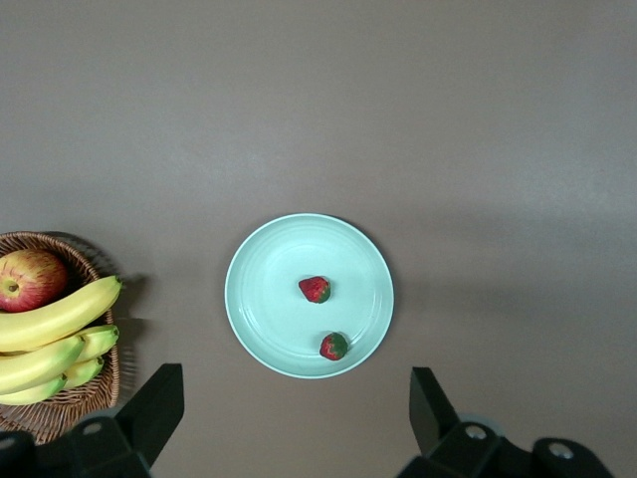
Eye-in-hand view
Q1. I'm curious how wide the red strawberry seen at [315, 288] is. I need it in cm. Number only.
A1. 3.1

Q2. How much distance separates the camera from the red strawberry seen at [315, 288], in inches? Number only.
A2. 17.4

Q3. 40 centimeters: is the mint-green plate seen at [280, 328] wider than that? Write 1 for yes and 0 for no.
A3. 0

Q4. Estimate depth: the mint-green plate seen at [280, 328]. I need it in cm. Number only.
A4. 48.0

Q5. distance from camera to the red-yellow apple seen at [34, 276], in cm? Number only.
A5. 43.2

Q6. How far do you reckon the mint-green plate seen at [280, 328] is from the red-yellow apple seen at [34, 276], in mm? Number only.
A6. 286

